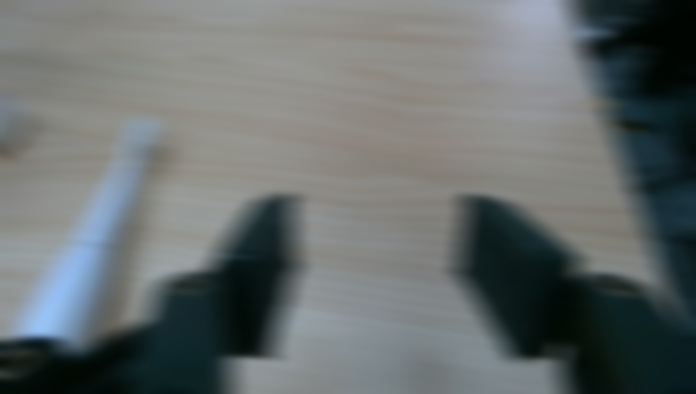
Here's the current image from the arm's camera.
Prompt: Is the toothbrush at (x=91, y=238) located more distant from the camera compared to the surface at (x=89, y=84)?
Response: No.

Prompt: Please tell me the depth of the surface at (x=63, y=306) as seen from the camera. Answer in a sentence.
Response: The distance between the lens and the surface at (x=63, y=306) is 140 millimeters.

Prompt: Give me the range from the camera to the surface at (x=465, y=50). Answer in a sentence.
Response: Along the camera's viewing axis, the surface at (x=465, y=50) is 260 millimeters out.

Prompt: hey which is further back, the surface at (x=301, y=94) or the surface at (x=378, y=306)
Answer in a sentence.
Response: Of the surface at (x=301, y=94) and the surface at (x=378, y=306), the more distant from the viewpoint is the surface at (x=301, y=94).

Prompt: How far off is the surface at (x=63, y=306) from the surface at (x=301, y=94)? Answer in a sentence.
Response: In the real scene, the surface at (x=301, y=94) and the surface at (x=63, y=306) are separated by 170 millimeters, point to point.

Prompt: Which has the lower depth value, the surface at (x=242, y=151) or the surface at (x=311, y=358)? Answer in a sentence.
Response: Between the surface at (x=311, y=358) and the surface at (x=242, y=151), the nearer to the camera turns out to be the surface at (x=311, y=358).

